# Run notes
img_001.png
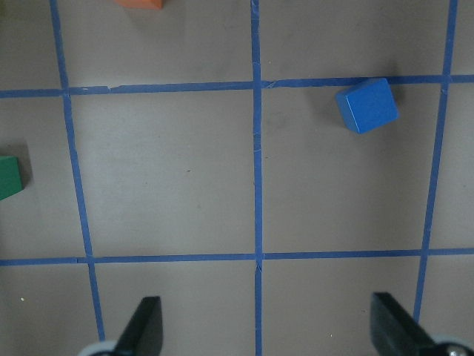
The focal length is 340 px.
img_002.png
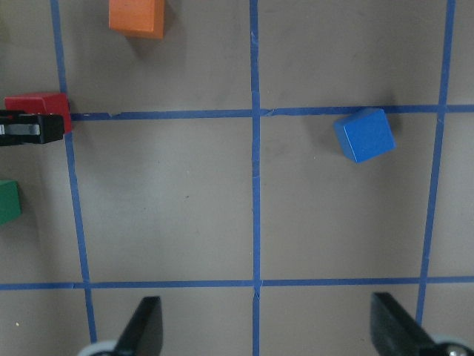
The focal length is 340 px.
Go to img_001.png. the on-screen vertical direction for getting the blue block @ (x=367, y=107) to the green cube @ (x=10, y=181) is down
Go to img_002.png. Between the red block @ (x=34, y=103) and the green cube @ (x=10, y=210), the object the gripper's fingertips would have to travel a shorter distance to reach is the red block.
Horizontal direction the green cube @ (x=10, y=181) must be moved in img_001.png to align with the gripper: right.
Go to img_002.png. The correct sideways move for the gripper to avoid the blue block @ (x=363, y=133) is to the left.
